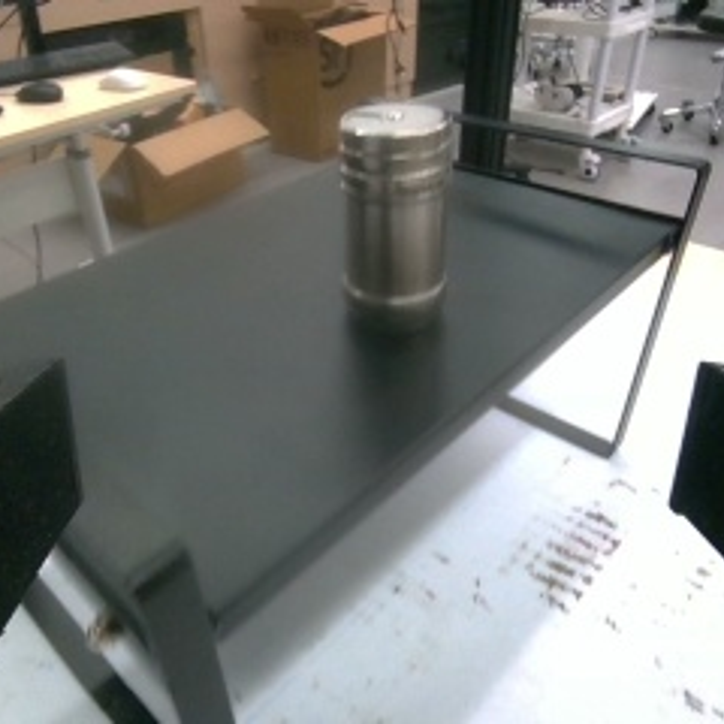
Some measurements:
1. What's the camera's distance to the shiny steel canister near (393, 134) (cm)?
21.6 cm.
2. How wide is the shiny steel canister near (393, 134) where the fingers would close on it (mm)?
34 mm.
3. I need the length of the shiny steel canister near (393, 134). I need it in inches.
3.3 in.
